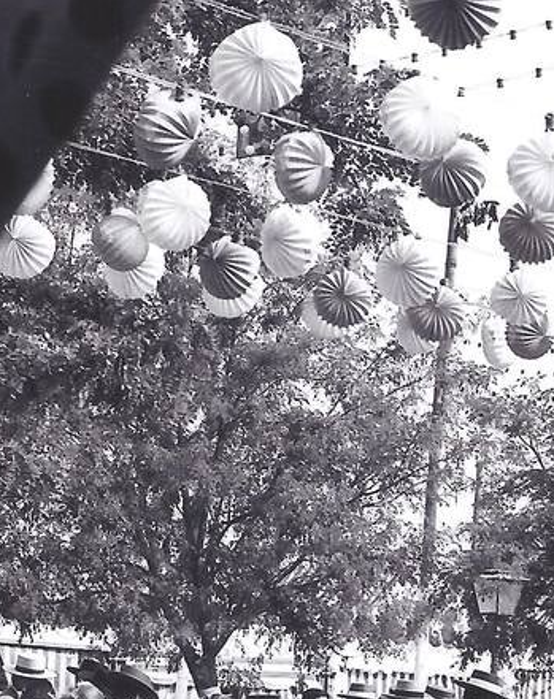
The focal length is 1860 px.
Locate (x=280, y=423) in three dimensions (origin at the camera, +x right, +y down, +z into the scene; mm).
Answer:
(44, 1018, 25354)

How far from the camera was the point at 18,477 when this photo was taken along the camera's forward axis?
55.8 feet

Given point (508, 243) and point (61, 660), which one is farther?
point (61, 660)

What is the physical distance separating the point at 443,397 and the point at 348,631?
12.3 ft

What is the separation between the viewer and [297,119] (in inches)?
505

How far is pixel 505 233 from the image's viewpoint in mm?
9378

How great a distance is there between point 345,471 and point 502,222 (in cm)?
1717

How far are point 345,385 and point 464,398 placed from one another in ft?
7.67

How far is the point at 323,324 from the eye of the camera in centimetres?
1056

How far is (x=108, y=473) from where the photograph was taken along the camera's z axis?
24.8 metres

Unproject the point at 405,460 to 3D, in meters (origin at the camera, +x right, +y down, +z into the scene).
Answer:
(1.84, 1.59, 26.54)

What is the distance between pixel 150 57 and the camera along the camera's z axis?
40.6 ft

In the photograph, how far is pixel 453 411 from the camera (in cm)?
2739

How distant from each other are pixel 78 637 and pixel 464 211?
20399 millimetres

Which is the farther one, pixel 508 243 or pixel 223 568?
pixel 223 568

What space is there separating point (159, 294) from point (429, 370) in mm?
9362

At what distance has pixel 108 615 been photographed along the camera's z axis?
2636cm

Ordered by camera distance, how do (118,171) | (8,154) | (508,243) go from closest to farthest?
1. (8,154)
2. (508,243)
3. (118,171)

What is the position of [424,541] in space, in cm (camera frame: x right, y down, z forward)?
(213, 277, 2669)

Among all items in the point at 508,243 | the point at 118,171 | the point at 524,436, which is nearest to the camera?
the point at 508,243

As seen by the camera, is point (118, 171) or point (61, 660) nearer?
point (118, 171)

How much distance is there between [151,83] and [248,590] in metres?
15.5

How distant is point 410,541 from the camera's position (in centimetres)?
2808
